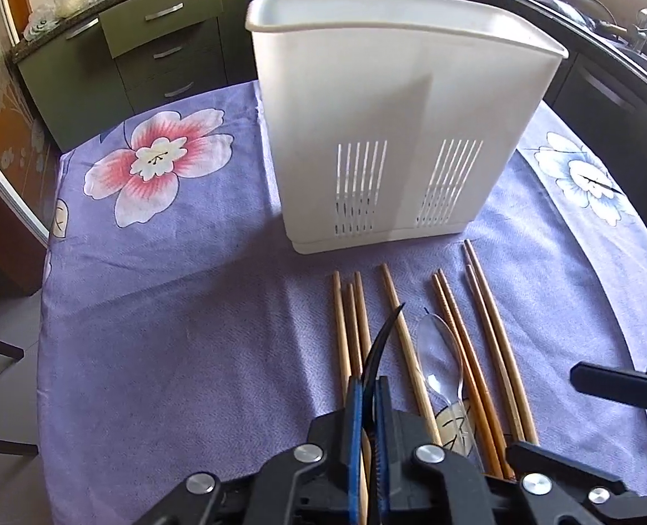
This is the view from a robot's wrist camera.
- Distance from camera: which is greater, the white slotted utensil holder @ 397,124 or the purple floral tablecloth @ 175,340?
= purple floral tablecloth
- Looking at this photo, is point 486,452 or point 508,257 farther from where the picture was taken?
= point 508,257
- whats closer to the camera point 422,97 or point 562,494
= point 562,494
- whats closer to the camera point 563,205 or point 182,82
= point 563,205
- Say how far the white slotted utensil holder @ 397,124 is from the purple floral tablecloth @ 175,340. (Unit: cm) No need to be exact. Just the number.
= 18
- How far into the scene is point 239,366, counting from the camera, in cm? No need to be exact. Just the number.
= 20
